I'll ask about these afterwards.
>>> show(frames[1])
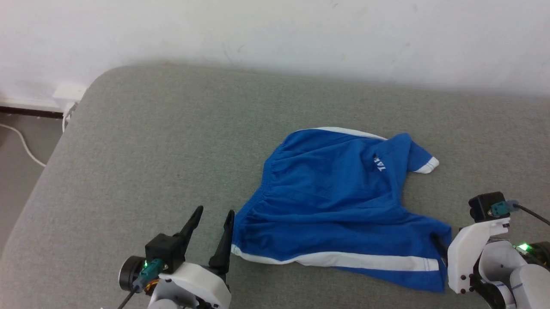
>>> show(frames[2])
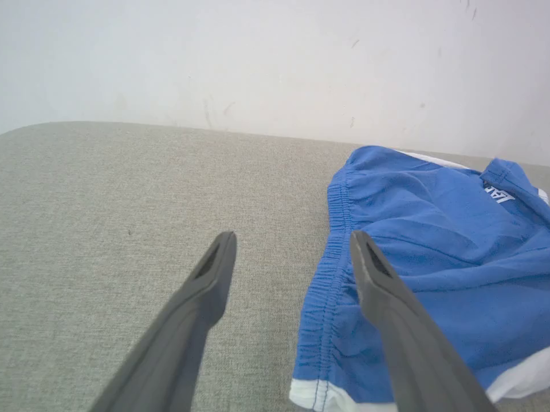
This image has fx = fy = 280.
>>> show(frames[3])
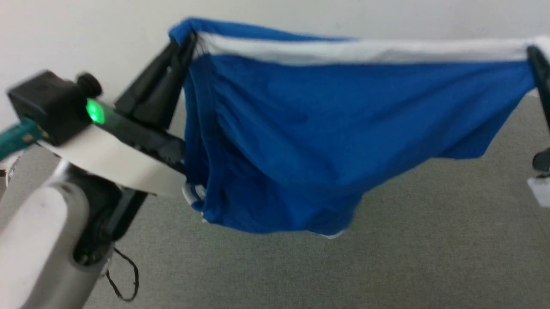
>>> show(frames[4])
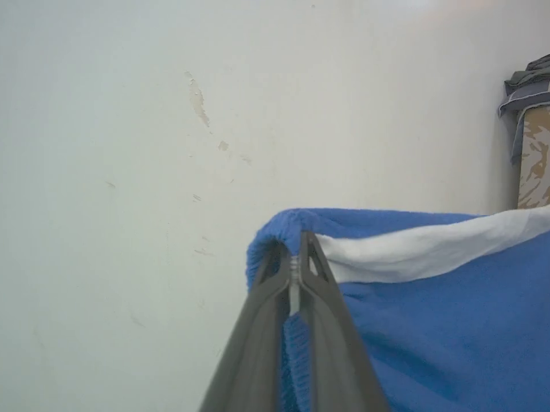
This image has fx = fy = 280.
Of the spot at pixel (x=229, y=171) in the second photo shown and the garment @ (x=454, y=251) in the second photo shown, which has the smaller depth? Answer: The garment @ (x=454, y=251) in the second photo shown.
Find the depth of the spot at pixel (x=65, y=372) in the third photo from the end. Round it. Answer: Around 6 inches.
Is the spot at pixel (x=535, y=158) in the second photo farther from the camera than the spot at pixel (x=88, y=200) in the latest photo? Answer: Yep.
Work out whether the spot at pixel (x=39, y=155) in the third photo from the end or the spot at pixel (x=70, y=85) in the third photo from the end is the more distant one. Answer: The spot at pixel (x=70, y=85) in the third photo from the end.
